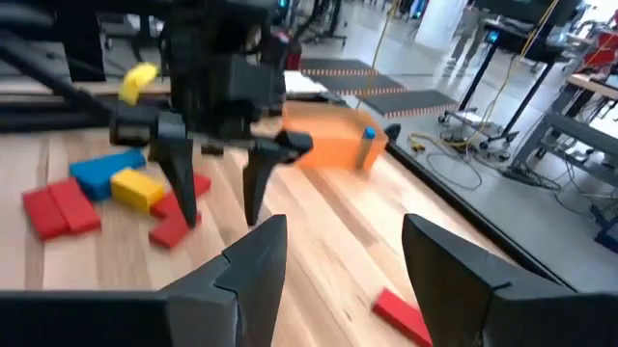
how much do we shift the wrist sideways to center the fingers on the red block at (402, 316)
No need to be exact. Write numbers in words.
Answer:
right: eighty-eight millimetres
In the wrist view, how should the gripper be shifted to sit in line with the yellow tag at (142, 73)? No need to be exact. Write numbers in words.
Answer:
left: one hundred forty-four millimetres and up: forty-four millimetres
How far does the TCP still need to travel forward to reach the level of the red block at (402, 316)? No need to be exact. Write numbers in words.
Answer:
one hundred seventy-six millimetres
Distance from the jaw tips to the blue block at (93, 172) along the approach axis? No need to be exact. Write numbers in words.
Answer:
two hundred eighty-five millimetres
